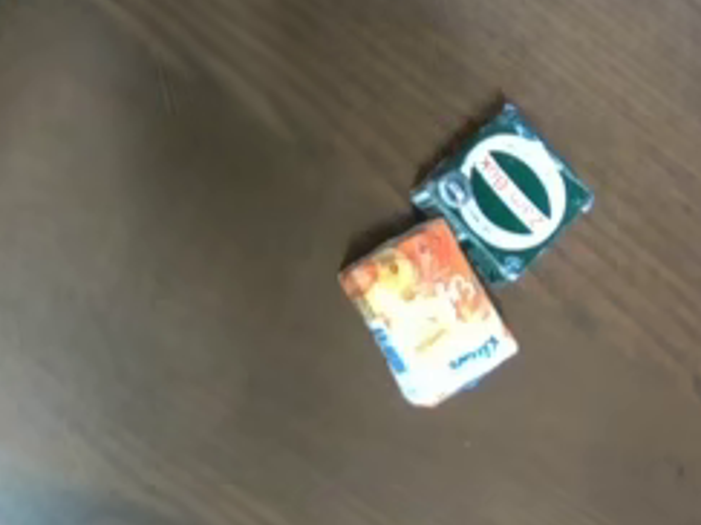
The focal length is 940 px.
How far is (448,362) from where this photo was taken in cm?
44.7

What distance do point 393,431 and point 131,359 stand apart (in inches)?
5.20

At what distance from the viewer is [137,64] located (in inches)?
17.42

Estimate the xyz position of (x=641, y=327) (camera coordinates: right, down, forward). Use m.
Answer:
(0.144, 0.033, 0.517)

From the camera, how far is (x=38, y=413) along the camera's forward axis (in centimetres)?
40.7

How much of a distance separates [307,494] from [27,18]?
0.861 ft

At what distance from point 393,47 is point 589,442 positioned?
222 millimetres

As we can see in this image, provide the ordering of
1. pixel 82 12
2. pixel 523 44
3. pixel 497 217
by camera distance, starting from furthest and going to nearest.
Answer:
pixel 523 44
pixel 497 217
pixel 82 12

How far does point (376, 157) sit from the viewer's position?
479 mm

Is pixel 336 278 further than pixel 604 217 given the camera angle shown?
No

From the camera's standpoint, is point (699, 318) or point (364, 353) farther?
point (699, 318)

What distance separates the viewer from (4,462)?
1.311 ft

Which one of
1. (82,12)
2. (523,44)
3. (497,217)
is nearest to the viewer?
(82,12)

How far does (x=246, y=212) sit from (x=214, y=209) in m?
0.016

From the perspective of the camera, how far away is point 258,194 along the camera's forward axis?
0.455 metres

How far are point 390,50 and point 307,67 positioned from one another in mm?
46

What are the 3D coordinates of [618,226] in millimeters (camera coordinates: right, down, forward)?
(134, -19, 520)

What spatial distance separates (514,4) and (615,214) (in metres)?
0.122

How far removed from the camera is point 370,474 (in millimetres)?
458

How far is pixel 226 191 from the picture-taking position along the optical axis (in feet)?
1.476

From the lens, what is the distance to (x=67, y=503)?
1.337ft

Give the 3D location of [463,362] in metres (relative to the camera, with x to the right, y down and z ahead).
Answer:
(0.049, 0.046, 0.449)

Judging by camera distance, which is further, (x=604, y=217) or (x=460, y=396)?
(x=604, y=217)
